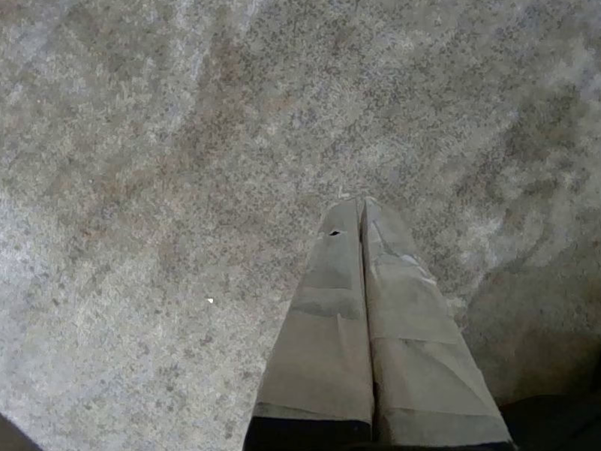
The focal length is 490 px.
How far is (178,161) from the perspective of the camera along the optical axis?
0.506m

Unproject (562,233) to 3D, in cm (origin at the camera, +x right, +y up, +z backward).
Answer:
(27.6, -0.8, -50.1)

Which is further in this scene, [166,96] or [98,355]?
[98,355]

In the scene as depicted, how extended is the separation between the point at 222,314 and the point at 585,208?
0.401 meters

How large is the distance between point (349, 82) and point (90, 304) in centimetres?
36.5

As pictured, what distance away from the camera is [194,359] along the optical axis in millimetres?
543

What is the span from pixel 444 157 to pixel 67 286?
0.426m

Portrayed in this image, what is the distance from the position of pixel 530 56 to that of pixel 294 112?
0.239 m

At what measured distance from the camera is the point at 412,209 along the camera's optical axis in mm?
503

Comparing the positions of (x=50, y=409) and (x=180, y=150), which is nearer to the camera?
(x=180, y=150)

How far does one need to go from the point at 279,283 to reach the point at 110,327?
19.6 cm

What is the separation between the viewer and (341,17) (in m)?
0.475

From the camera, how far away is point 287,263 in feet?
1.702

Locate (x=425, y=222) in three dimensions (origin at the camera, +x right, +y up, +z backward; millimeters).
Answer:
(131, 3, -505)

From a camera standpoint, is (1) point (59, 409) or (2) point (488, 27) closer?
(2) point (488, 27)

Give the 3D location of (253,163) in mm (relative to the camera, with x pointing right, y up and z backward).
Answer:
(-48, 64, -503)

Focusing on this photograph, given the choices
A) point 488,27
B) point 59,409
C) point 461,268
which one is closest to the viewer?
point 488,27

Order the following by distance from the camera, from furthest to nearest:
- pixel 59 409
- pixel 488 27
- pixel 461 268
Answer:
pixel 59 409, pixel 461 268, pixel 488 27

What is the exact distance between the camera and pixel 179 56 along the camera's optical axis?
0.488 meters

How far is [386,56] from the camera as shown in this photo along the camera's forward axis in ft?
1.574

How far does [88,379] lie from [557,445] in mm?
477

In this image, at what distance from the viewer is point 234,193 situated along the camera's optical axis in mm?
509

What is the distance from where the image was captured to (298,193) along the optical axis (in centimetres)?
50.6
